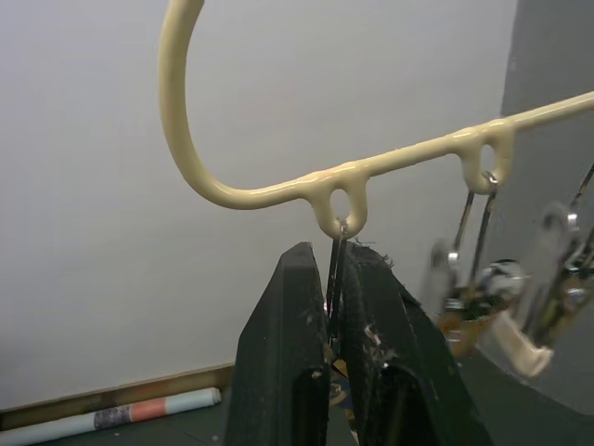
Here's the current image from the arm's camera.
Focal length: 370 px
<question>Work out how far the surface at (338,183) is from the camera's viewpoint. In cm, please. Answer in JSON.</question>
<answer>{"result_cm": 9.6}</answer>
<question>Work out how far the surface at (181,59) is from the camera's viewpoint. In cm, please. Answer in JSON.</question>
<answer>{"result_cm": 6.8}</answer>
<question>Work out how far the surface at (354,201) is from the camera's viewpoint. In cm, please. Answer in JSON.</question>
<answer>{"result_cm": 10.0}</answer>
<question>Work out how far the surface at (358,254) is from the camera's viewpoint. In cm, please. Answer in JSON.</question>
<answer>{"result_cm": 8.6}</answer>
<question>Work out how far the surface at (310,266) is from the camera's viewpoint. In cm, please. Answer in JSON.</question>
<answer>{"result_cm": 8.3}</answer>
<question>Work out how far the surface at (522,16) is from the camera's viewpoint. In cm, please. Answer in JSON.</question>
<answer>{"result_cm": 74.0}</answer>
